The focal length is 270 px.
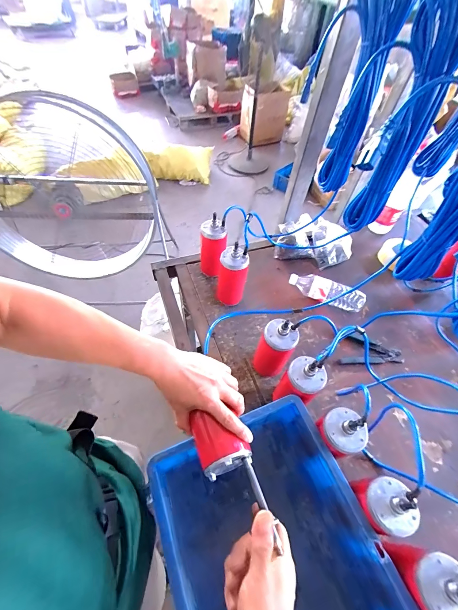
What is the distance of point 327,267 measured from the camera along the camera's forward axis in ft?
3.065

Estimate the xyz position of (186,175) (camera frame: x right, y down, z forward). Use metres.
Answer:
(-0.378, -1.140, 2.387)

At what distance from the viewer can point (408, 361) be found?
2.481ft

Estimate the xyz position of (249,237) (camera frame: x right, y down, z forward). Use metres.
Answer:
(0.074, -0.248, 0.990)

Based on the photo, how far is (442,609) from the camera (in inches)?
13.83

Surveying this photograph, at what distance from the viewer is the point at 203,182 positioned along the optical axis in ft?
7.764

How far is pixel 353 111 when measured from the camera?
1.629ft

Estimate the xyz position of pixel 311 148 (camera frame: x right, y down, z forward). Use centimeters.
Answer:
(21.7, -41.3, 71.4)

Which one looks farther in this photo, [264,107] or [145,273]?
[264,107]

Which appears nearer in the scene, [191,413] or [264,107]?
[191,413]

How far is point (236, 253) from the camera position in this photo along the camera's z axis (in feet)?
2.241

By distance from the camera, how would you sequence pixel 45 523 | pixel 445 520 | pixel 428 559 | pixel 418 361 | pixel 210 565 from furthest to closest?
pixel 418 361 → pixel 445 520 → pixel 210 565 → pixel 428 559 → pixel 45 523

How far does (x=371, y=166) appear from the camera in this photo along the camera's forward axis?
1.086 feet

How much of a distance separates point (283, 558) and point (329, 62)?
2.815ft

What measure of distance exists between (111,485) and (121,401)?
107.0 cm

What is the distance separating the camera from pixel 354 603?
0.398m

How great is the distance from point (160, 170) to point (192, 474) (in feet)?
8.158

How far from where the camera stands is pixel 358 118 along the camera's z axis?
51.4 cm

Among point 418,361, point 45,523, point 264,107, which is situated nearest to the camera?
point 45,523

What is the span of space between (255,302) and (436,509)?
61.0 cm

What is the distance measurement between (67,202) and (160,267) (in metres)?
0.694

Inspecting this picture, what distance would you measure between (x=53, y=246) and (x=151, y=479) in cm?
166.7
